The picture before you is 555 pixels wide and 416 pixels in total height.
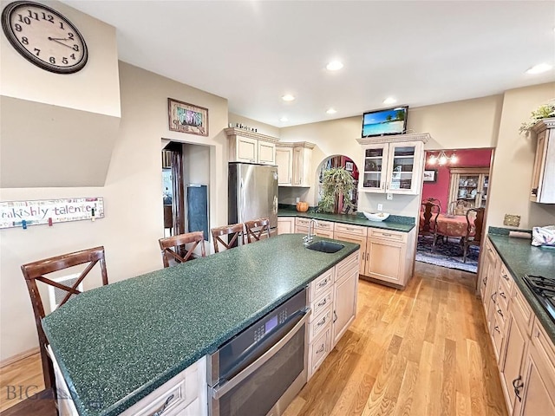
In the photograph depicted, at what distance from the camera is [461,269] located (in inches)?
164

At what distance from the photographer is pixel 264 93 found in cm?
321

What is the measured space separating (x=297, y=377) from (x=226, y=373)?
817mm

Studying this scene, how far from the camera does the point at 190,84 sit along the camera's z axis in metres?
2.97

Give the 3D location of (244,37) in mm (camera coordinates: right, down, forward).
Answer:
(-266, -1393, 1965)

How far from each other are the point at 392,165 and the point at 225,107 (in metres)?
2.62

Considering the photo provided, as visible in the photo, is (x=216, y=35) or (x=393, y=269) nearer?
(x=216, y=35)

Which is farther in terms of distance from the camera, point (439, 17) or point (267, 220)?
point (267, 220)

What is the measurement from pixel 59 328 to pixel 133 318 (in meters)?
0.29

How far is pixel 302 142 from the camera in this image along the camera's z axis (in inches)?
181

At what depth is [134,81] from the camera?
2.54m

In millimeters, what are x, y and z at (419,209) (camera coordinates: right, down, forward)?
(2193, 20, 3717)

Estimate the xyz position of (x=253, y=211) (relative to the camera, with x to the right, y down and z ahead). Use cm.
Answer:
(-37, 5, 375)

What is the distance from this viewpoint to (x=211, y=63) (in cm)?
243

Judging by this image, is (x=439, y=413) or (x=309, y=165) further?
(x=309, y=165)

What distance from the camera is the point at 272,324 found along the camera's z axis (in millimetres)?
1295

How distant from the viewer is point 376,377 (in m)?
1.93

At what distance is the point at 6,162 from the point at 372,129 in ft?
13.7

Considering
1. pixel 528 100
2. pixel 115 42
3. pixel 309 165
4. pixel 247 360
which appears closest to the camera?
pixel 247 360

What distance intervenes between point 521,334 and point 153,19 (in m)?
3.25

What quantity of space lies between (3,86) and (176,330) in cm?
181

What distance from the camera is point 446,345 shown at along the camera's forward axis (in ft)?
7.55

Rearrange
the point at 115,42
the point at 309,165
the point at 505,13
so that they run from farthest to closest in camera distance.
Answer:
1. the point at 309,165
2. the point at 115,42
3. the point at 505,13
